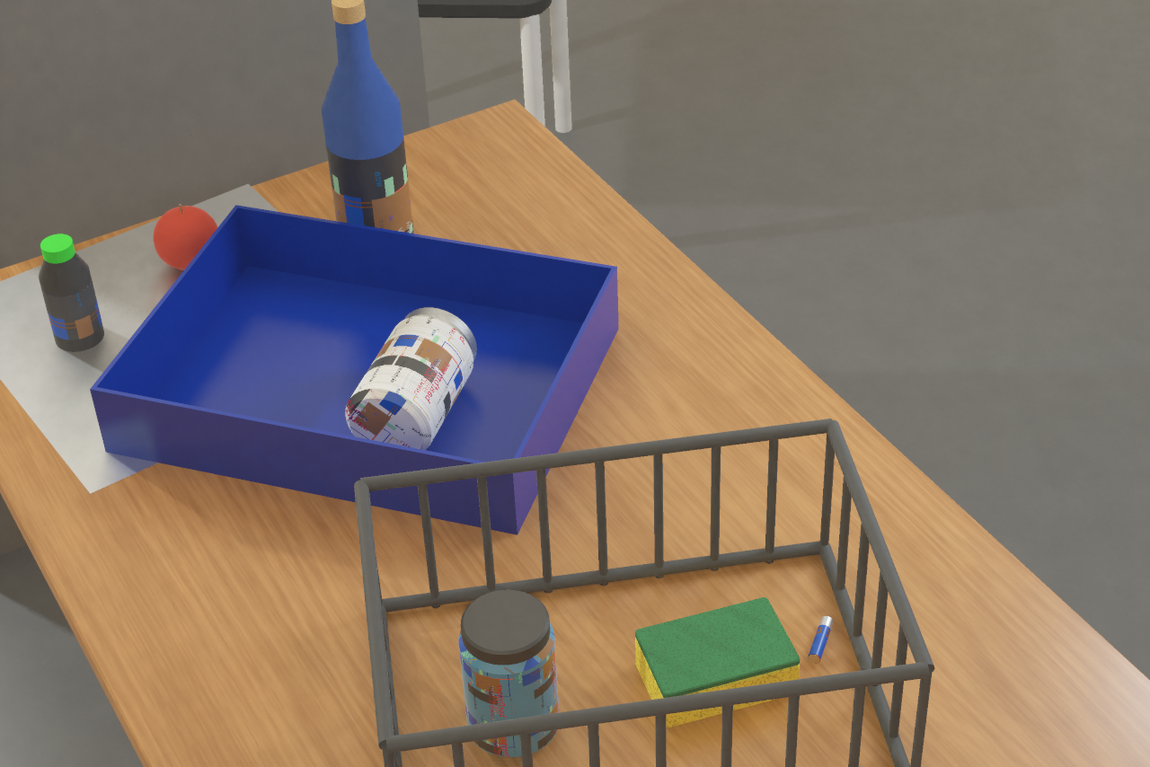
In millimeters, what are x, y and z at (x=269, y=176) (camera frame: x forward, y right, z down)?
(2464, -385, -261)

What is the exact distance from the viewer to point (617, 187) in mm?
3191

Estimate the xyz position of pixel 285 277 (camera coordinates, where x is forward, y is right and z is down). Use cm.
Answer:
(198.4, -29.4, -10.8)

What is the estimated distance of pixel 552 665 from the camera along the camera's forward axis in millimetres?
1458

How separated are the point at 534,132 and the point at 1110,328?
3.573 feet

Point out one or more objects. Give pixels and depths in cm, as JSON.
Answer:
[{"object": "sponge", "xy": [715, 655], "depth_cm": 151.7}]

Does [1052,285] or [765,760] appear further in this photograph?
[1052,285]

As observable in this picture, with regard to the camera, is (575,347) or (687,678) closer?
(687,678)

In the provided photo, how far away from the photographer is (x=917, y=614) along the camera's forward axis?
1.60 metres

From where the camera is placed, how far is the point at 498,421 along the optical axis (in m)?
1.80

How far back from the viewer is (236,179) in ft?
8.01

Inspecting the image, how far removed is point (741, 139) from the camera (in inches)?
129.46

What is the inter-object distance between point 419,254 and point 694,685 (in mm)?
607

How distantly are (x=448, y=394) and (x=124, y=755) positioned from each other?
0.81m

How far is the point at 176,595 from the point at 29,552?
1.01 meters

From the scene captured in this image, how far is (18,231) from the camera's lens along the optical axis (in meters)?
2.32

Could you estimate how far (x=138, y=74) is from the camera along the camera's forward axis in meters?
2.29

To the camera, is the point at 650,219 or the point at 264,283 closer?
the point at 264,283
